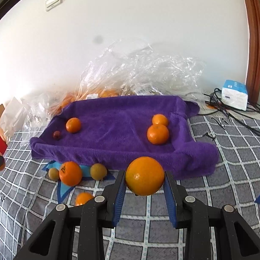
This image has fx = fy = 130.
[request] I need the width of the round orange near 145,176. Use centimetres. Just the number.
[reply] 3
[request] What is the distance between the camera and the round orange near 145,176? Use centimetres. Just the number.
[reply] 10
